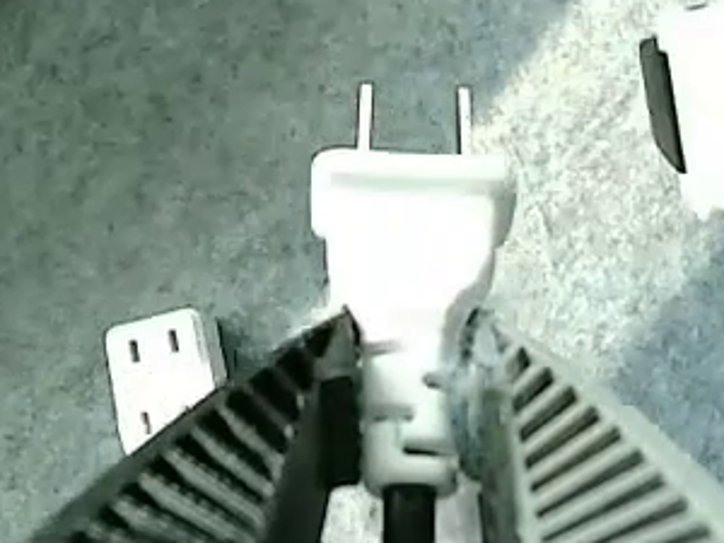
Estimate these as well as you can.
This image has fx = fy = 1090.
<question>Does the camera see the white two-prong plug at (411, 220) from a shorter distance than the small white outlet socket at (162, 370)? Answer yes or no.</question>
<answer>yes</answer>
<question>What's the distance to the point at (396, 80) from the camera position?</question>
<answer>approximately 14.0 inches</answer>
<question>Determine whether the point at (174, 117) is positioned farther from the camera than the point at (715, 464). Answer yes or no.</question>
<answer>yes</answer>
